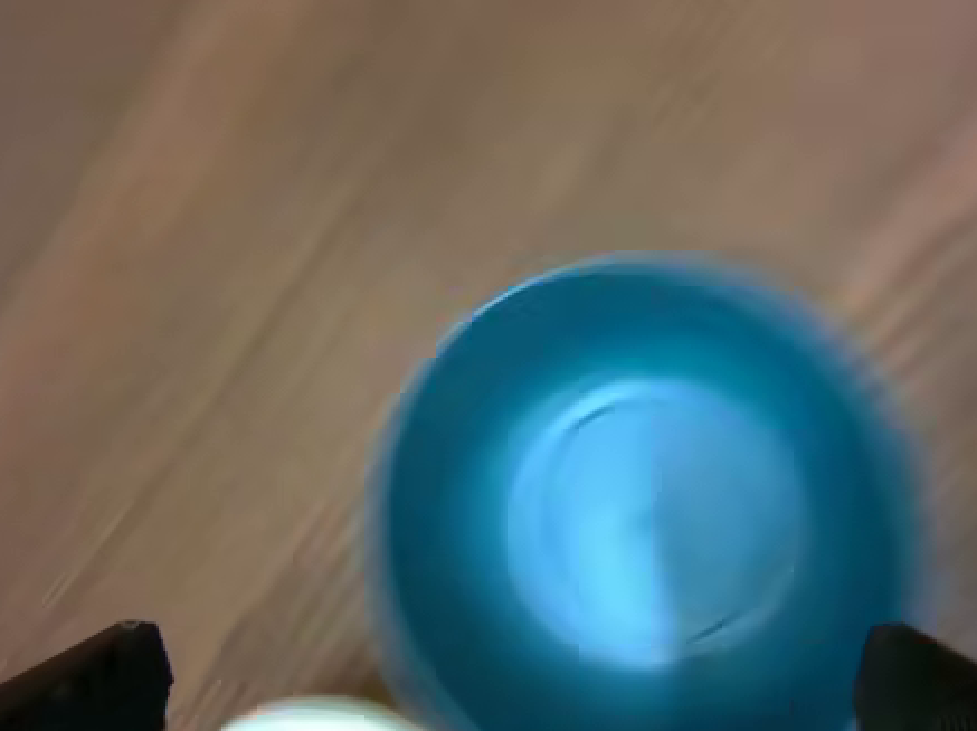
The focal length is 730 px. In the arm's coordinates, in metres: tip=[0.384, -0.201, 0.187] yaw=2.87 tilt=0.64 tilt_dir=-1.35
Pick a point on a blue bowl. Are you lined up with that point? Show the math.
Blue bowl: pixel (642, 526)
Going straight down, the gripper lands at: (670, 556)
Offset right in the picture: about -0.010 m
Offset up in the picture: about 0.011 m
Picture right, in the arm's axes = (cos(yaw), sin(yaw)) = (cos(2.87), sin(2.87)) = (-0.963, 0.268)
Picture up, in the arm's axes = (-sin(yaw), cos(yaw)) = (-0.268, -0.963)
Move = offset right * picture right + offset up * picture up = -0.010 * (-0.963, 0.268) + 0.011 * (-0.268, -0.963) = (0.007, -0.013) m
Goal = tip + move = (0.384, -0.201) + (0.007, -0.013) = (0.391, -0.214) m
Length of the move = sqrt(0.007^2 + (-0.013)^2) = 0.015 m
Lined up (within 0.02 m)? 0.015 < 0.02, so yes
